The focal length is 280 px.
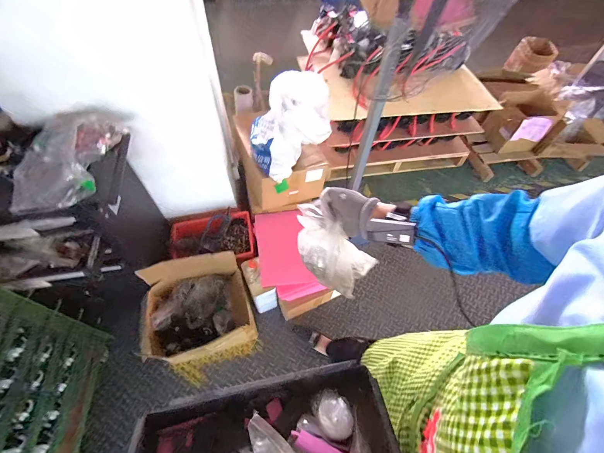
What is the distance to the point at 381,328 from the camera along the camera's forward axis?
1385 millimetres

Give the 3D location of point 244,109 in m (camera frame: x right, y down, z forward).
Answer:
(-0.317, -0.648, 1.566)

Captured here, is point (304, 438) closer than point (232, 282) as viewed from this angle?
Yes

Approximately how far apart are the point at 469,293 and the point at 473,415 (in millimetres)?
381

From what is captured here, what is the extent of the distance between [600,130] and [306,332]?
2.38 m

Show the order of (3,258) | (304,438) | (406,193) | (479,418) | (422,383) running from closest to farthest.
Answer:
(479,418) → (304,438) → (422,383) → (3,258) → (406,193)

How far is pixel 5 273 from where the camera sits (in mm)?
826

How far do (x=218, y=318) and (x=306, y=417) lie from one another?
87.0 cm

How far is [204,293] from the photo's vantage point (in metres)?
1.30

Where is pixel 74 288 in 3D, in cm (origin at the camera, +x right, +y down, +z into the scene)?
(-99.9, 27.2, 124.4)

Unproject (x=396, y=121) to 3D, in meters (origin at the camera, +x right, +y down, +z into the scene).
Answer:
(0.538, -0.600, 1.615)

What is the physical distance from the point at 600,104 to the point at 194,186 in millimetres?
2543

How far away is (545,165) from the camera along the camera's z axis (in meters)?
1.89

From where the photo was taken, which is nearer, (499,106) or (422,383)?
(422,383)

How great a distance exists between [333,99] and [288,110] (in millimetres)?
702

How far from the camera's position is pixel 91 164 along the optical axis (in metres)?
0.84

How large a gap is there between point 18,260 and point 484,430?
3.847 feet

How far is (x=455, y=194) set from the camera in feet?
6.17

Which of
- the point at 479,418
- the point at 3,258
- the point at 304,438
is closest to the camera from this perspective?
the point at 479,418

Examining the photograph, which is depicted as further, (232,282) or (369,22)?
(369,22)

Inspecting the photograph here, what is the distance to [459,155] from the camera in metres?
1.90

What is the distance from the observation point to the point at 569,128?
1882 mm

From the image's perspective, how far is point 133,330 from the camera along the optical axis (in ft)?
4.47
